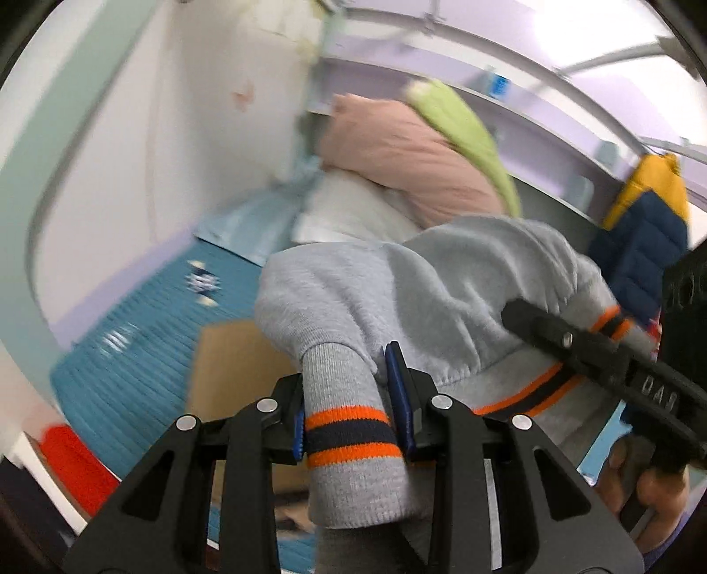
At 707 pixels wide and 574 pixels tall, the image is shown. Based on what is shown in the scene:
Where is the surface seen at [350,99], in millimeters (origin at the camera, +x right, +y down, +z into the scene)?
(-9, -451, 549)

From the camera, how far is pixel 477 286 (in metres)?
0.15

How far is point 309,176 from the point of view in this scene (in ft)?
3.56

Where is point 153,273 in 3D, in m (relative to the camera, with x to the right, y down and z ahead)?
(-0.458, -0.027, 0.498)

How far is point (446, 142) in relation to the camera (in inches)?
21.13

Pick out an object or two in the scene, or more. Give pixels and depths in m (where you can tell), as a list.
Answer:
- teal bedspread (133, 367): 0.320 m
- grey sweatshirt (442, 300): 0.139 m
- jacket (645, 239)
- pillow (398, 150): 0.531 m

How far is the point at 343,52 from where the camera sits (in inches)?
32.45

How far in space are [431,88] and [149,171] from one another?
2.248ft

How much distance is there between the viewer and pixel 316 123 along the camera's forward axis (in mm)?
997

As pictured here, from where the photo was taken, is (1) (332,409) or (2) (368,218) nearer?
(1) (332,409)

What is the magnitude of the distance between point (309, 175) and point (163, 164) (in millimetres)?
725

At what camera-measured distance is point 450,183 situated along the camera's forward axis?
1.720ft

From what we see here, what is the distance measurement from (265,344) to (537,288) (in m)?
0.30

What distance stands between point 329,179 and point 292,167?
0.52m

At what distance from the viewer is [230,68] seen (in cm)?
46.7

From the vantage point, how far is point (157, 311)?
42.5 centimetres

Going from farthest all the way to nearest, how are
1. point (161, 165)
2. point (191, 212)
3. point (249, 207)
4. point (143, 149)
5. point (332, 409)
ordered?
point (249, 207), point (191, 212), point (161, 165), point (143, 149), point (332, 409)

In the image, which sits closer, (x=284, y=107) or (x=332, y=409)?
(x=332, y=409)
